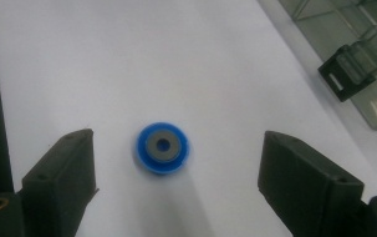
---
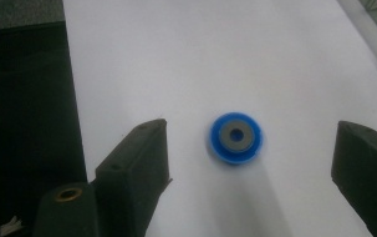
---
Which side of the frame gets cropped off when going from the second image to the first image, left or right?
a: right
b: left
b

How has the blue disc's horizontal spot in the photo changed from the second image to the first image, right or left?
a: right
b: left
b

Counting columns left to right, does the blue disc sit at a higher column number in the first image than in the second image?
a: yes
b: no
b

